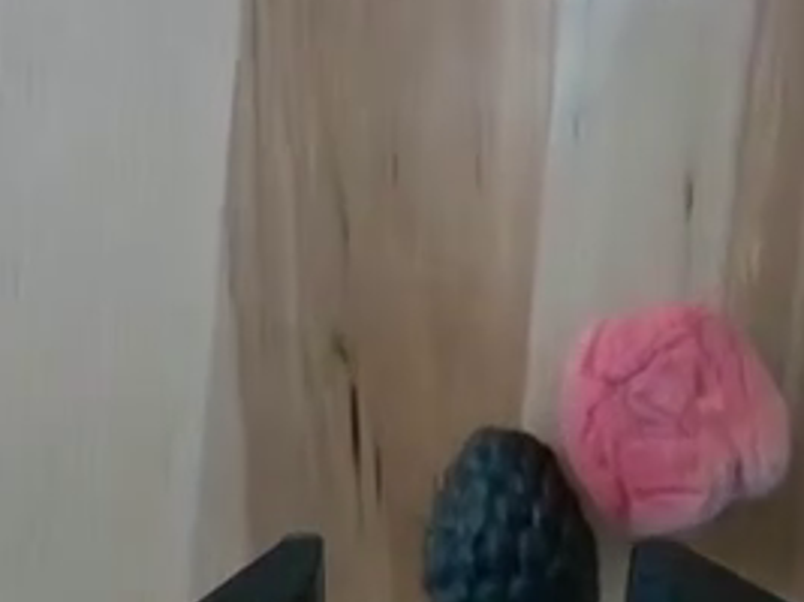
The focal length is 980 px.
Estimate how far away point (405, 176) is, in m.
0.134
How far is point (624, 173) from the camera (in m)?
0.133
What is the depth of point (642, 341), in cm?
12.0
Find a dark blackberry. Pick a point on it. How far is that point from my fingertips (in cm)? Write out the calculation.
Where the fingertips would meet: at (498, 590), depth ≈ 11.0 cm
Dark blackberry: at (510, 540), depth ≈ 12.0 cm
Forward = object depth − fingertip depth = 12.0 − 11.0 = 1.0 cm
Right of the fingertips ≈ 0.2 cm
Down from the fingertips ≈ -0.4 cm
Total distance = √(forward² + right² + down²) = √(1.0² + 0.2² + (-0.4)²) = 1.1 cm
